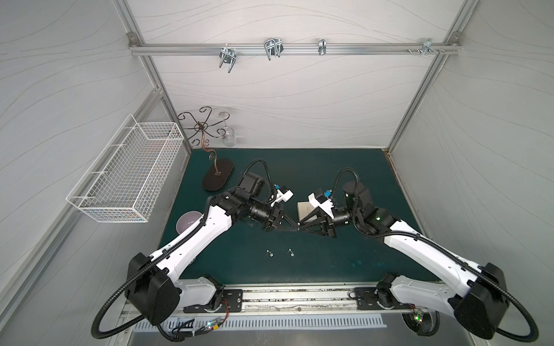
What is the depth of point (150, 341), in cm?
68.0
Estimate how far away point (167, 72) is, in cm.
91.7
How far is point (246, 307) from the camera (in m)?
0.74
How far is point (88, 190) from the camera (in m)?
0.58
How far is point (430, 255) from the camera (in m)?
0.47
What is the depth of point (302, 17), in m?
0.76
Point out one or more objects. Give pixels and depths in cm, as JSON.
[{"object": "white wire basket", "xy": [123, 184], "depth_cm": 69.2}, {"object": "black metal jewelry stand", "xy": [212, 181], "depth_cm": 107.3}, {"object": "clear glass cup", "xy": [228, 137], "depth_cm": 104.1}, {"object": "white vented cable duct", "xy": [173, 323], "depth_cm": 70.9}, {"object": "aluminium crossbar rail", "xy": [134, 49], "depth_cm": 78.3}]
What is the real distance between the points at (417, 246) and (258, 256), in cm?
57.0
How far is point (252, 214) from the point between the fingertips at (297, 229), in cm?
14.7
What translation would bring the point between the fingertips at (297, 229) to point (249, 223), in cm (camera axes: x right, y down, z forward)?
-14.2, -2.8, -4.0
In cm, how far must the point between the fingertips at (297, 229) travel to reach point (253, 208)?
15.1
